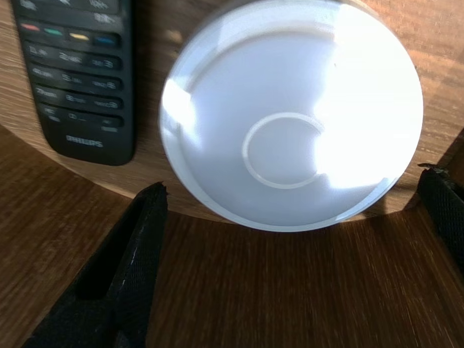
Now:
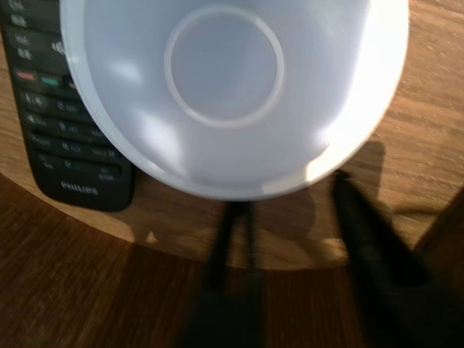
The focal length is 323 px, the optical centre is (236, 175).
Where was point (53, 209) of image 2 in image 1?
[62, 167]
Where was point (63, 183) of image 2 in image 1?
[68, 137]
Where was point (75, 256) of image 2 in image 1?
[83, 210]
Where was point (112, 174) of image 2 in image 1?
[114, 126]
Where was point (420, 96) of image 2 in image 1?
[413, 44]
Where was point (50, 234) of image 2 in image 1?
[58, 189]
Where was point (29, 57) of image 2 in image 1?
[32, 7]
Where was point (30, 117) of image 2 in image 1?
[35, 69]
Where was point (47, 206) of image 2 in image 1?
[56, 164]
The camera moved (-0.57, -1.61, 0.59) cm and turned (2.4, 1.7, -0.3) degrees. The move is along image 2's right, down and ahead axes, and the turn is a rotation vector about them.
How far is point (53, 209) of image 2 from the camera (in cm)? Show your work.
In image 1: (62, 167)
Lens distortion: small
Without the rotation = (62, 167) rotated by (-2.4, -1.7, 0.3) degrees = (49, 180)
Parallax in y = 180 - 209 = -29 px
Pixels from centre = 180 - 175 = 5 px
Depth = (focal length · move down - pixels from centre · move ahead) / parallax = (323 · (-1.61) - 5 · 0.59) / (-29) = (-520.03 - 2.95) / (-29) = -522.98 / (-29) = 18.0 cm
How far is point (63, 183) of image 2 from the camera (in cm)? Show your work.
In image 1: (68, 137)
Lens distortion: small
Without the rotation = (68, 137) rotated by (-2.4, -1.7, 0.3) degrees = (57, 149)
Parallax in y = 149 - 183 = -34 px
Pixels from centre = 149 - 175 = -26 px
Depth = (focal length · move down - pixels from centre · move ahead) / parallax = (323 · (-1.61) - (-26) · 0.59) / (-34) = (-520.03 - (-15.34)) / (-34) = -504.69 / (-34) = 14.8 cm
